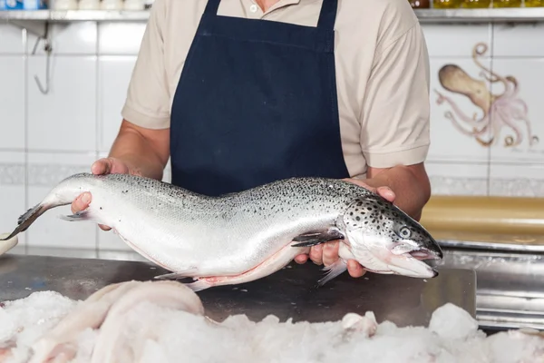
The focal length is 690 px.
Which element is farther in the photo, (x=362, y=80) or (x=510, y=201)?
(x=510, y=201)

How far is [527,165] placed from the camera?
10.3 ft

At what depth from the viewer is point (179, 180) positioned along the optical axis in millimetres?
1938

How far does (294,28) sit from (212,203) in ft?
1.92

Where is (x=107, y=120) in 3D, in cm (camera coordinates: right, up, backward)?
(-81, 30, -340)

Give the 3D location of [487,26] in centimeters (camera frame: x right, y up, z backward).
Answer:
(97, 70, -311)

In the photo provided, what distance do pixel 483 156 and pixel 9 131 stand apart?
231 centimetres

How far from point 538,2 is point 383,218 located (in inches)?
78.5

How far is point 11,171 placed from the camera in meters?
3.46

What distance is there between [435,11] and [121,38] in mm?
1501

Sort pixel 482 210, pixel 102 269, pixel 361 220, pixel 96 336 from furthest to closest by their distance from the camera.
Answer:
1. pixel 482 210
2. pixel 102 269
3. pixel 361 220
4. pixel 96 336

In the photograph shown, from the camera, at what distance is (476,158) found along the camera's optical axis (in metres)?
3.16

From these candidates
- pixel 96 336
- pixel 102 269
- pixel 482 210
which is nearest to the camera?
pixel 96 336

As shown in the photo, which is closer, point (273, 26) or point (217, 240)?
point (217, 240)

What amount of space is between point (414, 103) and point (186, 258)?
0.76 m

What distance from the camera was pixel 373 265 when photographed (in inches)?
52.7

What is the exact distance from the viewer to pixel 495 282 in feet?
6.36

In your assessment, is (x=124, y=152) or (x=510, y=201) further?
(x=510, y=201)

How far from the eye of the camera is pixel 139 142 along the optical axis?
2.00 m

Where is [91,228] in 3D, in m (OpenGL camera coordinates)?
(-0.91, -0.23, -3.46)

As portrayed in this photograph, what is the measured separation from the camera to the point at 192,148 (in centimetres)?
188

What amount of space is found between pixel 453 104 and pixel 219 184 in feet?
5.47

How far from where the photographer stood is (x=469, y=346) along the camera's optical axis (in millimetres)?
1019
